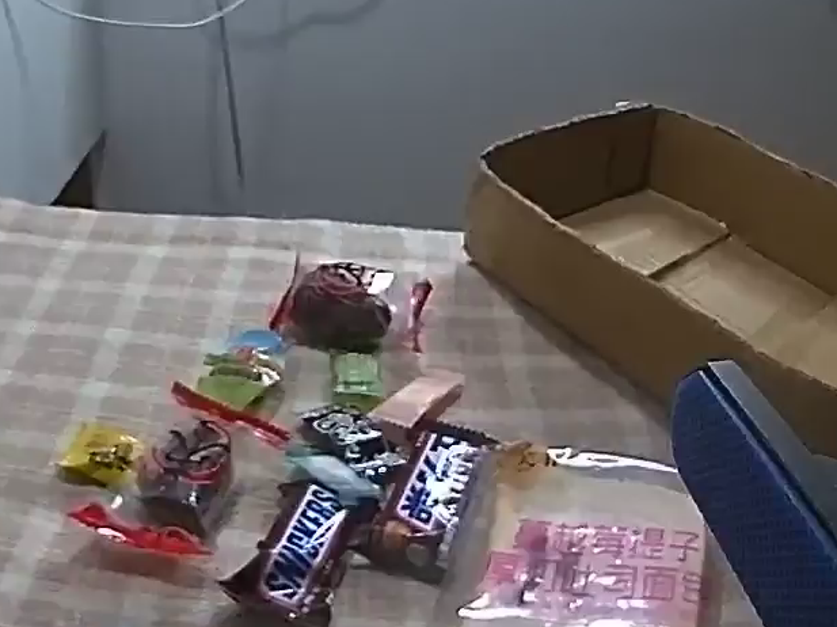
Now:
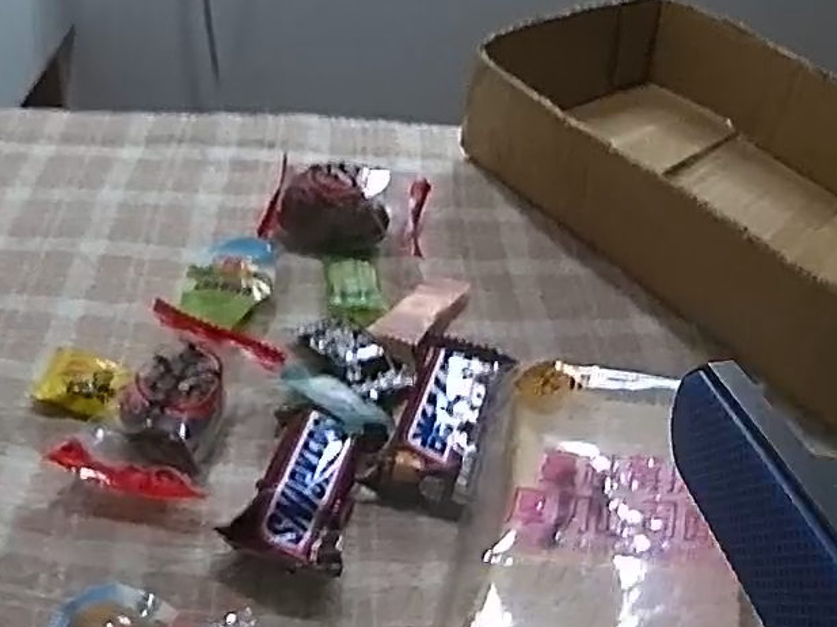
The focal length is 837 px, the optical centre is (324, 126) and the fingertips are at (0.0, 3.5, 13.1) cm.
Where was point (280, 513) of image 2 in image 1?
[277, 571]
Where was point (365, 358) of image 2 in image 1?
[363, 440]
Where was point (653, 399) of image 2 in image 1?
[623, 476]
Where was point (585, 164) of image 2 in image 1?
[575, 267]
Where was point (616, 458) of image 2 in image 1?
[585, 527]
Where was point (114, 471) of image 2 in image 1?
[130, 531]
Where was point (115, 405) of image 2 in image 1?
[133, 473]
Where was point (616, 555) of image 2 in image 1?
[579, 612]
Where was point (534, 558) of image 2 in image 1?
[505, 613]
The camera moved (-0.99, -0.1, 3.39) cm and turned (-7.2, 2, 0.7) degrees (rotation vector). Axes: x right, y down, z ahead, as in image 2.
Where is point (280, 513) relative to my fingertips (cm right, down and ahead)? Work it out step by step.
In image 1: (277, 571)
Lens distortion: too large to triangulate
Depth: about 23.5 cm
Right of the camera: about -1.4 cm
Down from the camera: about 11.8 cm
Offset = (right, down, depth) - fingertips = (-1.4, 11.8, 23.5) - (0.0, 3.5, 13.1) = (-1.4, 8.3, 10.4) cm
Would closing now pinch that exact spot? no
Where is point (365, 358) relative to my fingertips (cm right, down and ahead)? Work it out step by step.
In image 1: (363, 440)
Lens distortion: too large to triangulate
Depth: about 30.3 cm
Right of the camera: about 1.5 cm
Down from the camera: about 8.7 cm
Offset = (right, down, depth) - fingertips = (1.5, 8.7, 30.3) - (0.0, 3.5, 13.1) = (1.5, 5.2, 17.2) cm
Would closing now pinch that exact spot? no
